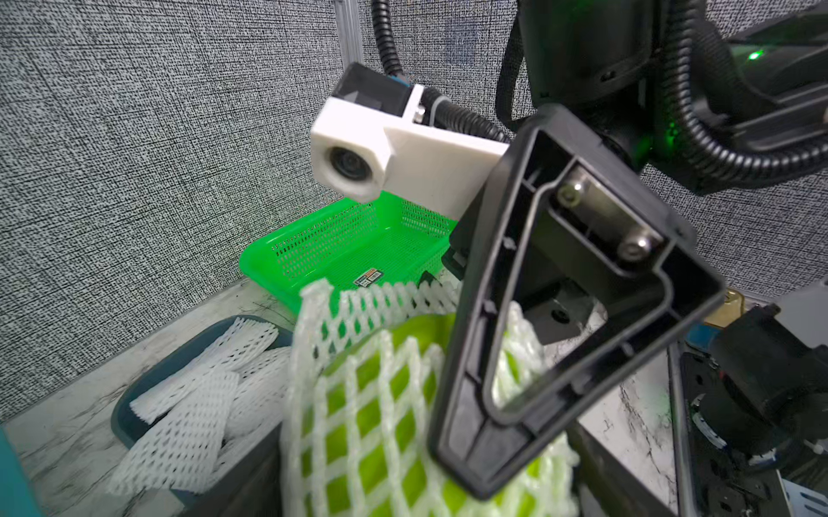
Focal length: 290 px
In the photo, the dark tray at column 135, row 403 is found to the left of the gripper.
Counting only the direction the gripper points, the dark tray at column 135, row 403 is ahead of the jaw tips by 12.9 cm.
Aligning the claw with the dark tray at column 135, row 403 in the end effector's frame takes 27.9 cm left and 15.0 cm down.
